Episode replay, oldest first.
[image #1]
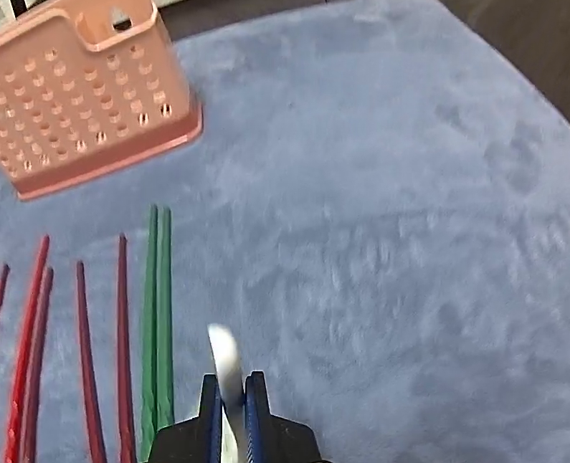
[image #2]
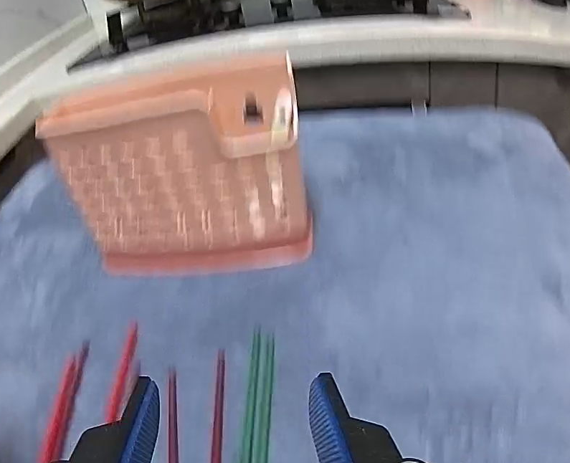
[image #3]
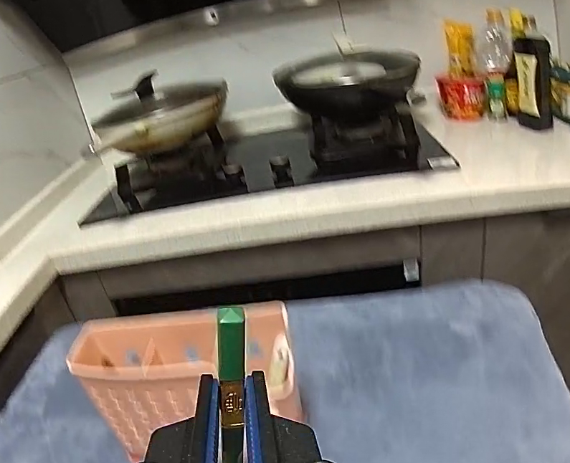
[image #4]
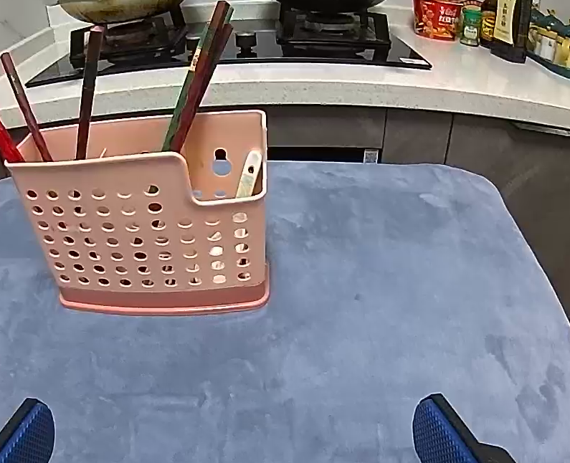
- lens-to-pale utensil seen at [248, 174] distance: 34 centimeters.
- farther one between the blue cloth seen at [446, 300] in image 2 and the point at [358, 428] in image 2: The blue cloth seen at [446, 300] in image 2.
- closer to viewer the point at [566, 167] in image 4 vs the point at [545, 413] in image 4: The point at [545, 413] in image 4.
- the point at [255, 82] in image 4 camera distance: 65 centimeters.
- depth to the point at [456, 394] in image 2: 24 centimeters.
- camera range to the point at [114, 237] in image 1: 30 centimeters.
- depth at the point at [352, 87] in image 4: 66 centimeters.
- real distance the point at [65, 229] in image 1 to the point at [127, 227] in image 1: 6 centimeters.
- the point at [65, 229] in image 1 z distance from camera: 32 centimeters.
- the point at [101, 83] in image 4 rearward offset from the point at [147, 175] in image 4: 41 centimeters.
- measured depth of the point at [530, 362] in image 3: 42 centimeters.
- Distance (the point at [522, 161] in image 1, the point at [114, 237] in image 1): 28 centimeters.
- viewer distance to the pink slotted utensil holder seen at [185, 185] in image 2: 31 centimeters.
